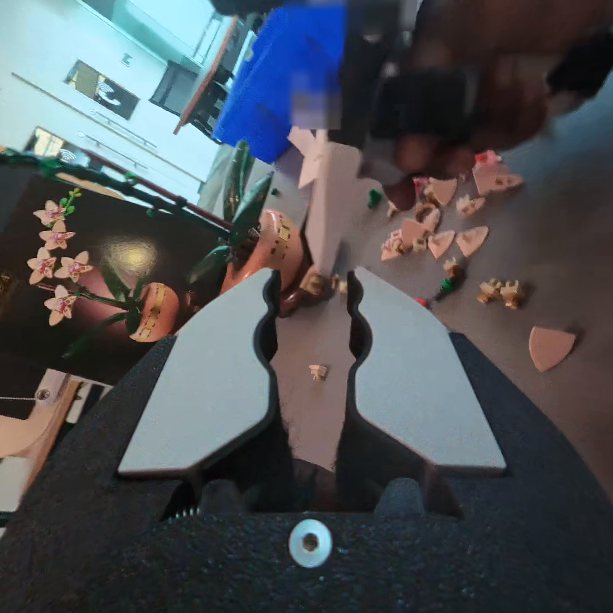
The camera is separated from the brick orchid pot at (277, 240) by 11 in.
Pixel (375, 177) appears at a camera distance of 6 in.
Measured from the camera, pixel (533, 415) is 3 in away.
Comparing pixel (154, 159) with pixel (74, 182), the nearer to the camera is pixel (74, 182).
